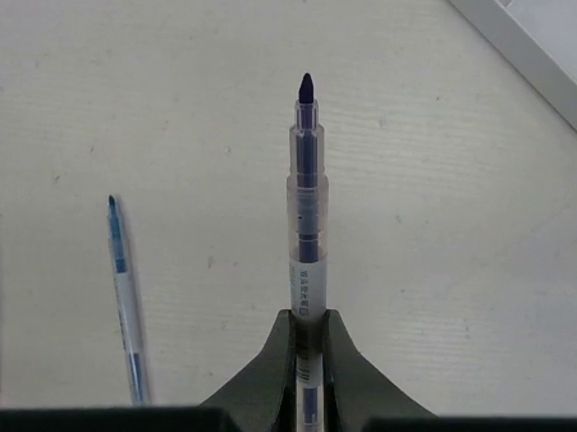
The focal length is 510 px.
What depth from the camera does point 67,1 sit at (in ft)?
0.963

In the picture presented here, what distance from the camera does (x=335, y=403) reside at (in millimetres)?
81

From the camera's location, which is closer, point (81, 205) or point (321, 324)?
point (321, 324)

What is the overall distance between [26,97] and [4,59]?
0.079 feet

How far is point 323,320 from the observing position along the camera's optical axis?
13.5 cm

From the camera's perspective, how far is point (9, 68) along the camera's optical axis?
0.298m

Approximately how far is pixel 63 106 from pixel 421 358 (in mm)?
253

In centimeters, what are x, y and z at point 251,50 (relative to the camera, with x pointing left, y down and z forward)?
(2.0, -9.2, 28.8)

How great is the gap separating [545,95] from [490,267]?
100mm

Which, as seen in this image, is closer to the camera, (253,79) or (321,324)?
(321,324)

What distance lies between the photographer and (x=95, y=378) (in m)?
0.302

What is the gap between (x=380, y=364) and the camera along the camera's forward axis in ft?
0.956

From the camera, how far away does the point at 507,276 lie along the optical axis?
11.19 inches

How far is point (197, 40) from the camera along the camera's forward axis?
29.0 centimetres

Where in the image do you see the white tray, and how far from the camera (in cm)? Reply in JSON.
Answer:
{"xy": [539, 73], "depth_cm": 26.1}

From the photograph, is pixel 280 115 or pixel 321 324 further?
pixel 280 115

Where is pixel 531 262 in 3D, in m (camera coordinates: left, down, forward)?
(-0.141, 0.027, 0.283)

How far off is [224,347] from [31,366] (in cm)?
11.8
